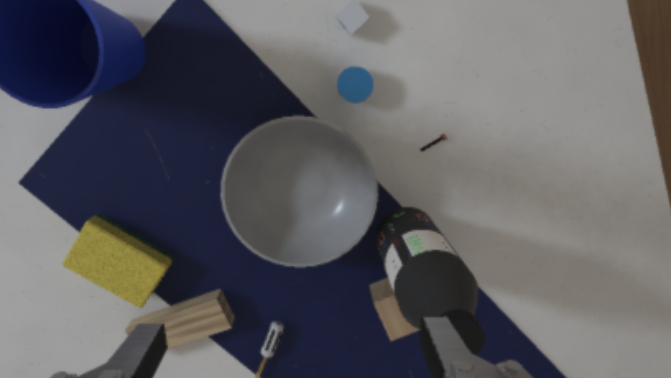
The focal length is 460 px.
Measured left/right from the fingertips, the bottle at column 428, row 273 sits 0.09 m to the right.
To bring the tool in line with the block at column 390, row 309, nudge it right.
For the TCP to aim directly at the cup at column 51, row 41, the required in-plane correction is 0.20 m to the left and 0.11 m up.
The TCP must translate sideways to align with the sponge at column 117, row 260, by 0.18 m to the left.
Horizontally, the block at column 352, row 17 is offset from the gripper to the right.
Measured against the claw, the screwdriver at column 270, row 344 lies left.
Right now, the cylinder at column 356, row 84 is 0.28 m from the gripper tips.
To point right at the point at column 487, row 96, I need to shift 0.17 m to the right and 0.06 m up.
